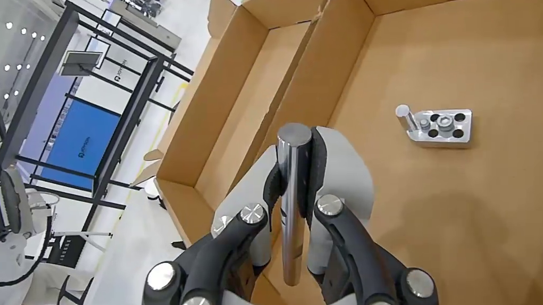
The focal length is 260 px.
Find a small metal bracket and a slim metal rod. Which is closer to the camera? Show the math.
Small metal bracket: pixel (429, 128), depth ~ 17.5 cm
Slim metal rod: pixel (292, 136), depth ~ 10.2 cm
Comparison: 10.2 < 17.5
Answer: slim metal rod
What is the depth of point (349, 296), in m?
0.064
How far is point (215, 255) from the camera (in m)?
0.071
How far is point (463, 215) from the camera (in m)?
0.153
